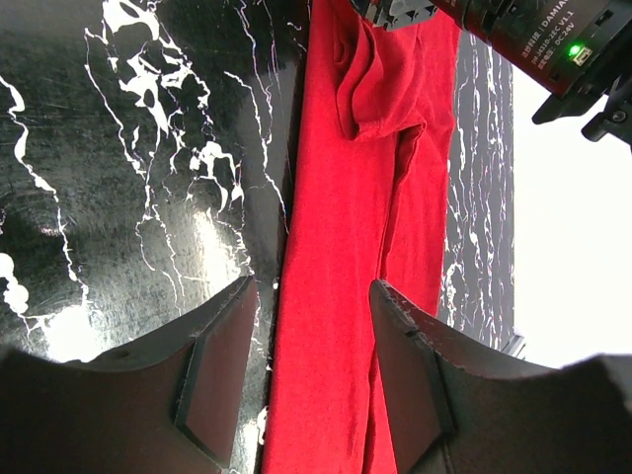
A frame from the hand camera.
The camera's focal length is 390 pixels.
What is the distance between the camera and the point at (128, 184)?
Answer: 0.201 m.
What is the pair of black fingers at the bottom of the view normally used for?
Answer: They are normally used for grasping and holding objects.
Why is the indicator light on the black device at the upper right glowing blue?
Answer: It is glowing green, not blue.
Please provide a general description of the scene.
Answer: A piece of fabric lies partly folded on a glossy dark surface with white, marble-like veins. Two black gripper fingers extend from the bottom of the view, and part of a black robotic device with a lit green indicator is visible at the upper right. A plain white area lies beyond the edge of the surface on the right.
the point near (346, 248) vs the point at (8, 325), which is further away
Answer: The point near (346, 248).
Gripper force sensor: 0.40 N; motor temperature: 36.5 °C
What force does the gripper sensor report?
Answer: The gripper force sensor reports 0.40 N.
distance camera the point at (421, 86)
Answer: 0.364 m.
